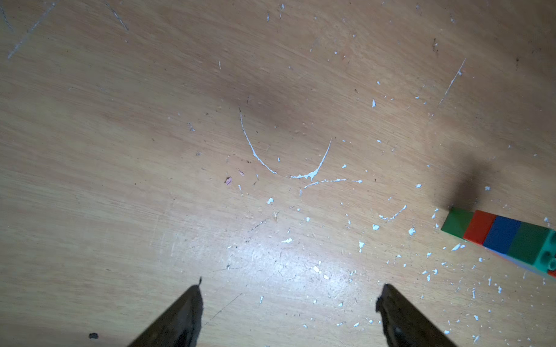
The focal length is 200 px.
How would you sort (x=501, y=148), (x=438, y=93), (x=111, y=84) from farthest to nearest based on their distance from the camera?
1. (x=501, y=148)
2. (x=438, y=93)
3. (x=111, y=84)

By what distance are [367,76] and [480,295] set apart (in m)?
0.33

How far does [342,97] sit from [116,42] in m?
0.21

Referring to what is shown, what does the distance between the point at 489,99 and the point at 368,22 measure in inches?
6.98

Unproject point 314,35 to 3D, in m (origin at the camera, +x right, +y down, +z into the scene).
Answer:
(0.037, -0.129, 0.205)

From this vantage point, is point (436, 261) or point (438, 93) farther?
point (436, 261)

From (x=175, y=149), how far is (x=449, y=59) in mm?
311

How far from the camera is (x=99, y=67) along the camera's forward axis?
182mm

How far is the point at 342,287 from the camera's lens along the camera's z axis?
0.24 m

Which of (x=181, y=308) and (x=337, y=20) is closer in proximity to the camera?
(x=181, y=308)

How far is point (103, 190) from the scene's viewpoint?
0.629 feet

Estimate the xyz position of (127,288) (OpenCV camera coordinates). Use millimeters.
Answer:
(-149, 107, 204)

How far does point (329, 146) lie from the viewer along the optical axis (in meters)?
0.22

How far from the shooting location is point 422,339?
0.06 meters

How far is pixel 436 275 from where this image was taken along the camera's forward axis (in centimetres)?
25.8

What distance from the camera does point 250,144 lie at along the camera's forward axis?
207 millimetres

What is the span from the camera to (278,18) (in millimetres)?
199

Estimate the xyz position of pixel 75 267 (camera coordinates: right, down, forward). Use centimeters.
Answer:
(-19.0, 8.3, 19.6)

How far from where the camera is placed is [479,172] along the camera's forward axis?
25.1 cm

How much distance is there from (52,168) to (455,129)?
1.367 ft

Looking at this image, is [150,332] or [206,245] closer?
[150,332]

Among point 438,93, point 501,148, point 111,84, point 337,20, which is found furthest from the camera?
point 501,148

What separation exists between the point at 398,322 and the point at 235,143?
17.7 cm
